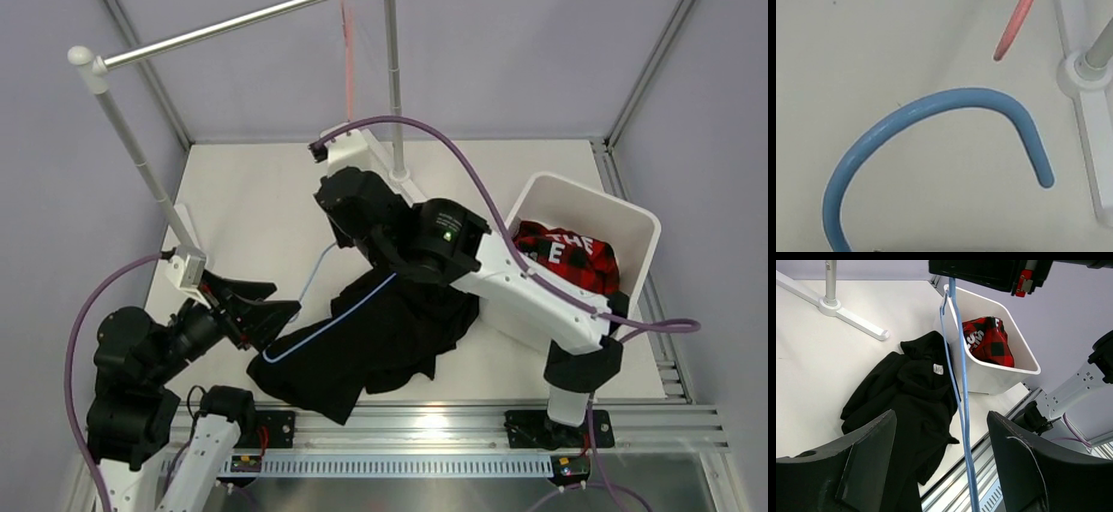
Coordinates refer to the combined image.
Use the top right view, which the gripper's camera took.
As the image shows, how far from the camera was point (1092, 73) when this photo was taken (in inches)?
23.59

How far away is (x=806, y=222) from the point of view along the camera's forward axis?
0.508m

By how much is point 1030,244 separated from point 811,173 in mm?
250

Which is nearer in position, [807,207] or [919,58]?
[807,207]

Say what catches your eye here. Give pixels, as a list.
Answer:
- light blue hanger [947, 97]

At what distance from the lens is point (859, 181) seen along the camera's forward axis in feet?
1.765

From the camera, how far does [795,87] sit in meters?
0.573

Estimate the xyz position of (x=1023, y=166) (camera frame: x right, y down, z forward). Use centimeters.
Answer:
(8.8, 4.8, 57.7)

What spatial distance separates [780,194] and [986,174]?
23.0 cm

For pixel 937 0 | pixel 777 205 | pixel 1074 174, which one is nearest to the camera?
pixel 777 205

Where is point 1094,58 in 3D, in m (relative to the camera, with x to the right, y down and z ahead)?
(0.161, -0.071, 0.585)

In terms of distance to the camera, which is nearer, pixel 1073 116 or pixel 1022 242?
pixel 1022 242

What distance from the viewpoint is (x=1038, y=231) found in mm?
547

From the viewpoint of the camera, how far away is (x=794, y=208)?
513 mm

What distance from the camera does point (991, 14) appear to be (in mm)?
659

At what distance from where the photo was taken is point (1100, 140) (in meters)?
0.583

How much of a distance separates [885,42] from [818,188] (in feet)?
0.664

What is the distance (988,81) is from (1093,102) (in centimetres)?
12.1
